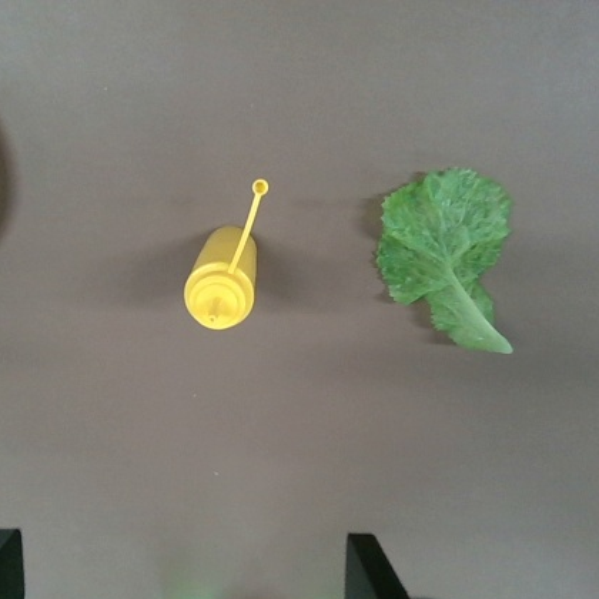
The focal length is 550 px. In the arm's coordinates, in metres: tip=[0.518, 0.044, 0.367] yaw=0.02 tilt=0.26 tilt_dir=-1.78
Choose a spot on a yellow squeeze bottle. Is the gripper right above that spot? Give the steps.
Yellow squeeze bottle: at (220, 281)
Spot straight below the gripper: (225, 318)
Error right in the picture ≈ -0.003 m
Error up in the picture ≈ 0.025 m
Picture right, in the arm's axes = (cos(yaw), sin(yaw)) = (cos(0.02), sin(0.02)) = (1.000, 0.020)
Picture up, in the arm's axes = (-sin(yaw), cos(yaw)) = (-0.020, 1.000)
Move = error right × picture right + error up × picture up = -0.003 × (1.000, 0.020) + 0.025 × (-0.020, 1.000) = (-0.004, 0.025) m
Goal = tip + move = (0.518, 0.044) + (-0.004, 0.025) = (0.514, 0.069) m
Length of the move = √((-0.004)² + 0.025²) = 0.025 m
Lined up (within 0.02 m)? 0.025 ≥ 0.02, so no
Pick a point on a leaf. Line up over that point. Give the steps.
Leaf: at (445, 220)
Spot straight below the gripper: (225, 318)
Error right in the picture ≈ 0.179 m
Error up in the picture ≈ 0.045 m
Picture right, in the arm's axes = (cos(yaw), sin(yaw)) = (cos(0.02), sin(0.02)) = (1.000, 0.020)
Picture up, in the arm's axes = (-sin(yaw), cos(yaw)) = (-0.020, 1.000)
Move = error right × picture right + error up × picture up = 0.179 × (1.000, 0.020) + 0.045 × (-0.020, 1.000) = (0.178, 0.049) m
Goal = tip + move = (0.518, 0.044) + (0.178, 0.049) = (0.696, 0.093) m
Length of the move = √(0.178² + 0.049²) = 0.185 m
Lined up before the move (within 0.02 m)? 0.185 ≥ 0.02, so no
